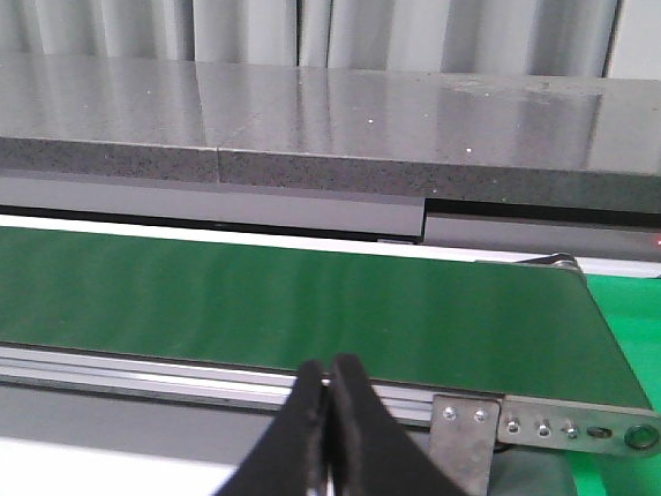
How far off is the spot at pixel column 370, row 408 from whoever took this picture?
about 90 mm
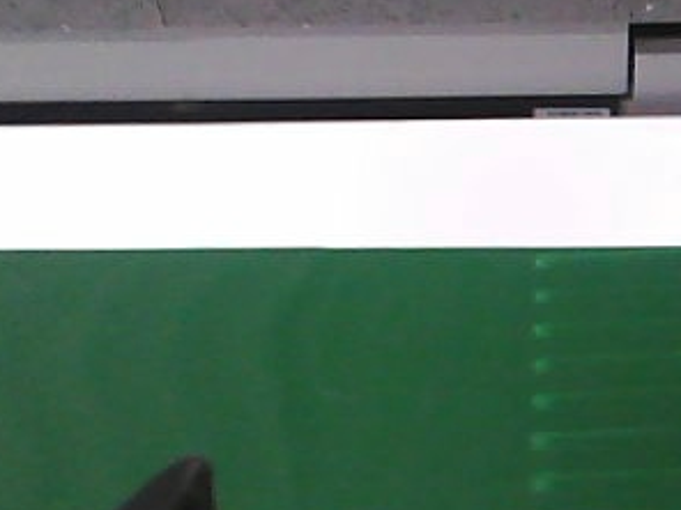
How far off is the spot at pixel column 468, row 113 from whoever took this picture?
about 572 mm
